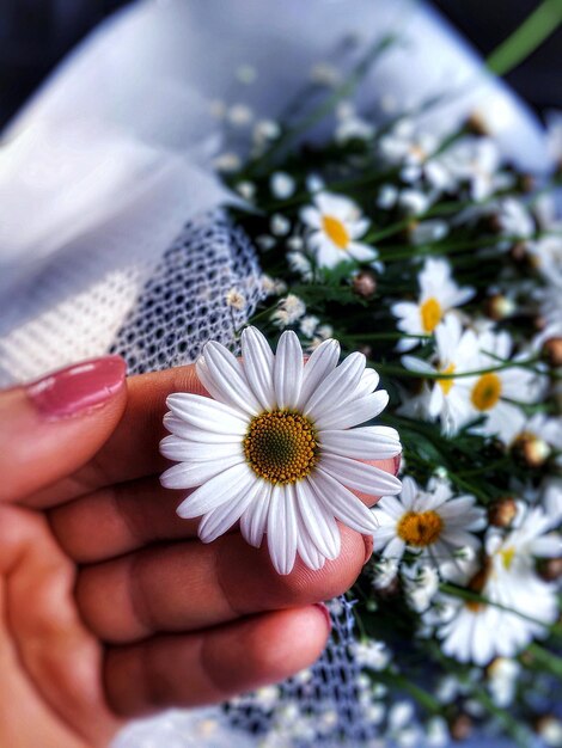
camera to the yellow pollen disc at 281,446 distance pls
23.2 cm
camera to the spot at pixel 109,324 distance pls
29.6 cm
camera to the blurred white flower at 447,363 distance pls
26.1 cm
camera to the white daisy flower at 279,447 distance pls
23.2 cm
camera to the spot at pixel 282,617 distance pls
25.9 cm
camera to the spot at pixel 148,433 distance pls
25.3 cm
